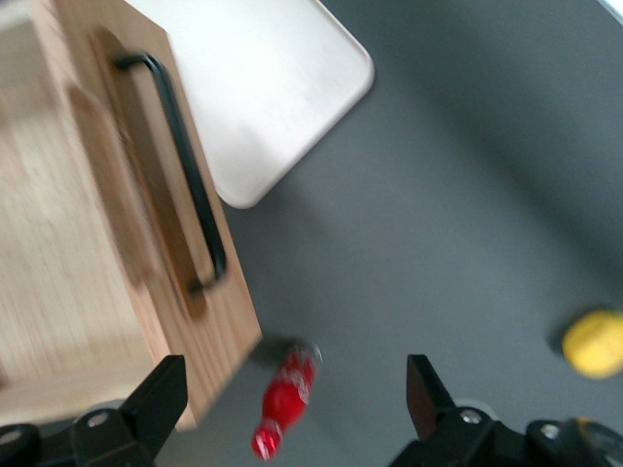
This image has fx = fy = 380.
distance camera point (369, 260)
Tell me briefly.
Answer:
The depth at point (369, 260) is 51cm.
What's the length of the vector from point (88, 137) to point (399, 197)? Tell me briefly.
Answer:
Straight-line distance, point (88, 137) to point (399, 197): 37cm.
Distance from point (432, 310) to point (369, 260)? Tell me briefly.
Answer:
The Euclidean distance from point (369, 260) to point (432, 310) measures 11cm.
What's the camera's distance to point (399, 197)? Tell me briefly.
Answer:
By my estimate, point (399, 197) is 49cm from the camera.
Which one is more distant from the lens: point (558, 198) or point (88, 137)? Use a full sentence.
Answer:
Out of point (558, 198) and point (88, 137), the one further from the camera is point (558, 198).
